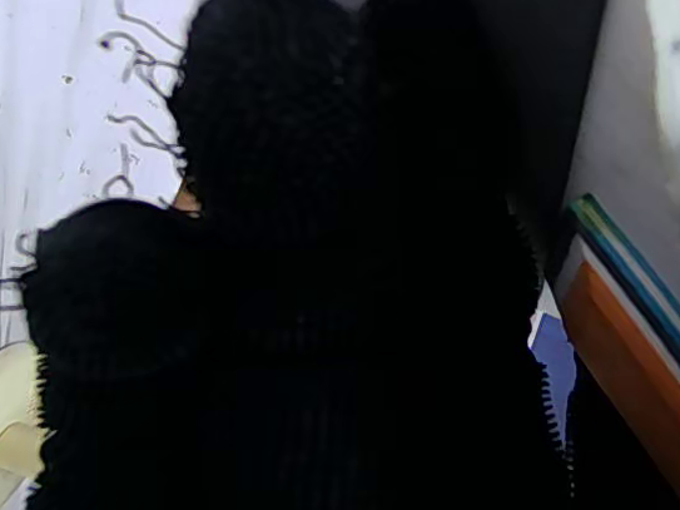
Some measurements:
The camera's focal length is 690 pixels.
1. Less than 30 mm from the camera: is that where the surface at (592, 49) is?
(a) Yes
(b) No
b
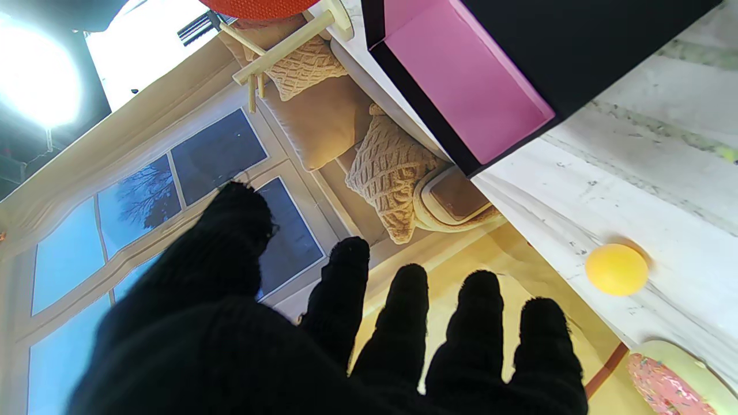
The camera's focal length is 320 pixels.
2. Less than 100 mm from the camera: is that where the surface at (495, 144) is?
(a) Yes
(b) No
b
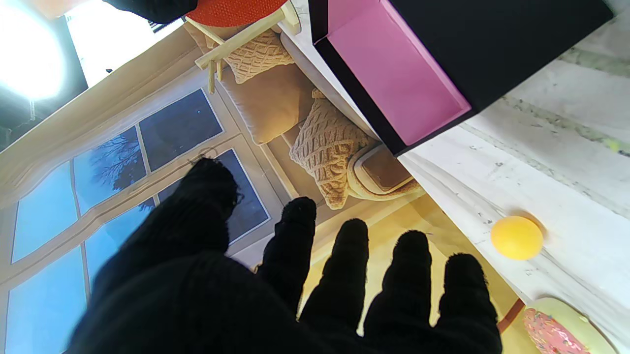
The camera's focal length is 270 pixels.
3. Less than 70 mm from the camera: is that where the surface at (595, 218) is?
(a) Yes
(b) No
b
